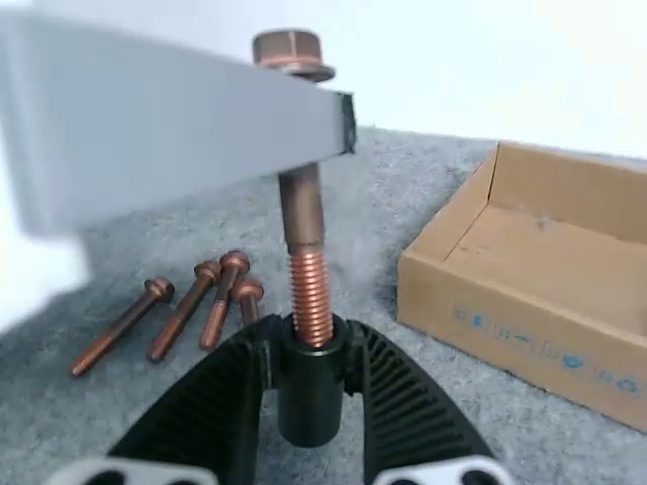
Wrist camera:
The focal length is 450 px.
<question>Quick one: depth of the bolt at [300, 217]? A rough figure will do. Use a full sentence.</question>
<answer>Relative to the camera, the bolt at [300, 217] sits at a depth of 112 mm.</answer>
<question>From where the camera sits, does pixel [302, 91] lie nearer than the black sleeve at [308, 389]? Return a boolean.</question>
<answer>True</answer>
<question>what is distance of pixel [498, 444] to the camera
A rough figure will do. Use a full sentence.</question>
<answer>The camera sees pixel [498, 444] at a depth of 208 mm.</answer>
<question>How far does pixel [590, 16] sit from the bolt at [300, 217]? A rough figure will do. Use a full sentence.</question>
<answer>The distance from the bolt at [300, 217] to pixel [590, 16] is 367 mm.</answer>
